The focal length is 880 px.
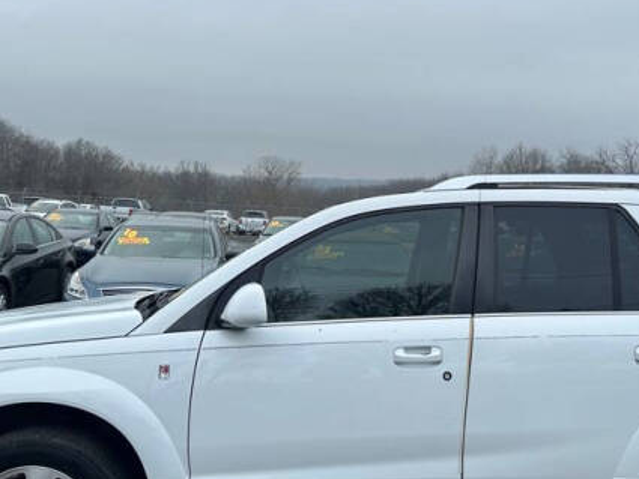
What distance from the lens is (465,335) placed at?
374cm

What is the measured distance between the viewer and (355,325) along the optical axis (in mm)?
3806

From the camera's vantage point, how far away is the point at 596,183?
4.19m

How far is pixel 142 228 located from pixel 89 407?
8.23 meters

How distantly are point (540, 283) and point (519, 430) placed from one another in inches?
25.8

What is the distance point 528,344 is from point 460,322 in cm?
30

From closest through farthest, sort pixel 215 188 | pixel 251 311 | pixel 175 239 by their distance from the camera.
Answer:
pixel 251 311, pixel 175 239, pixel 215 188

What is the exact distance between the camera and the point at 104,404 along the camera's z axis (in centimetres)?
375

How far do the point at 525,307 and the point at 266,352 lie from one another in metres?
1.14

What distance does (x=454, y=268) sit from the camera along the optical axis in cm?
393

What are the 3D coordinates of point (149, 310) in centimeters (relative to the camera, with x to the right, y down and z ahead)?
(-78, 33, 417)

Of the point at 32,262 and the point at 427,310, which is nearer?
the point at 427,310

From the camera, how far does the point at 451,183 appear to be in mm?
4197

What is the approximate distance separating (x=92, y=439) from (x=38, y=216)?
10.5 m

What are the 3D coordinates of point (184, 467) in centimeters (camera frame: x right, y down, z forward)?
(-56, 95, 375)

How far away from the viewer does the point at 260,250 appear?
3.94m

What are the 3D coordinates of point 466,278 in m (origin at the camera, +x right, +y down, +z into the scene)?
(0.66, 0.17, 3.89)

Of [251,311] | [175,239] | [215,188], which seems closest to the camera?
[251,311]

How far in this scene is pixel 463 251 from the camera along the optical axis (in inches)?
155

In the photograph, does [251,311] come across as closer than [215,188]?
Yes

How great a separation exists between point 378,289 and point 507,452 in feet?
2.93

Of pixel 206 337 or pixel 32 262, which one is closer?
pixel 206 337

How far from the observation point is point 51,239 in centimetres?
1362
